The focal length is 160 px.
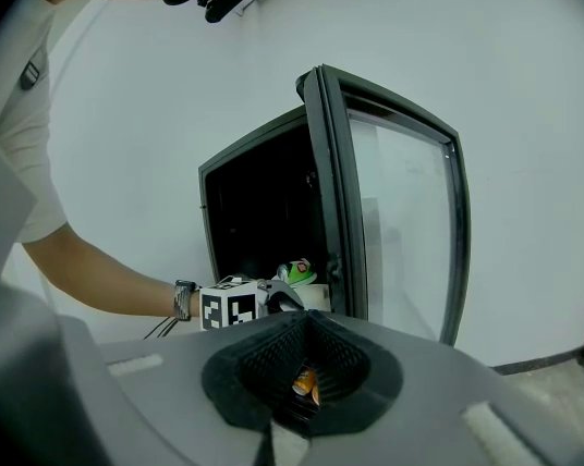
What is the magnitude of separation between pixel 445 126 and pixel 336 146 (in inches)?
11.62

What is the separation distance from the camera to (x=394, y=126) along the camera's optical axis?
0.625 ft

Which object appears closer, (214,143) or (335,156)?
(335,156)

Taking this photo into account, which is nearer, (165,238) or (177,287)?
(177,287)

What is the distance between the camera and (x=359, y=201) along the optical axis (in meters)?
0.14

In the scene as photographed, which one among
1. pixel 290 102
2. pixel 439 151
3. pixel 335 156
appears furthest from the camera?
pixel 290 102

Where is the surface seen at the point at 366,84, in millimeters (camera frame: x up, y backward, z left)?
(179, -144, -84)

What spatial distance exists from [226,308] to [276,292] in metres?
0.11

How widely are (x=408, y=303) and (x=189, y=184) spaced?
796 mm

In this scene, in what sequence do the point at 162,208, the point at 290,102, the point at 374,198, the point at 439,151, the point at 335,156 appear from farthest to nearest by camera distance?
the point at 290,102, the point at 162,208, the point at 439,151, the point at 374,198, the point at 335,156

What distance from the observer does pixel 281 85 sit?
66.7 centimetres

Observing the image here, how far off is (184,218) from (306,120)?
598 millimetres

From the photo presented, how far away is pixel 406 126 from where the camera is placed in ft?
0.64

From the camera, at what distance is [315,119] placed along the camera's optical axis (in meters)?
0.15

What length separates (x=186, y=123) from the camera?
22.84 inches

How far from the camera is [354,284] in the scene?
150mm

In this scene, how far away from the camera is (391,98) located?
6.20 inches

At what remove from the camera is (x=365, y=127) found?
0.18m

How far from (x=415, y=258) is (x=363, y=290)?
16.7 centimetres

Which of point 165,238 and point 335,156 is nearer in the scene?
point 335,156

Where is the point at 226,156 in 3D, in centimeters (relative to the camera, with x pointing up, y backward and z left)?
(16.0, -32.0, 14.0)

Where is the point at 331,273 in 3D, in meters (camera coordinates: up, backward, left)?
(-0.042, -0.161, -0.040)

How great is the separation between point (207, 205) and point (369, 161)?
375 millimetres
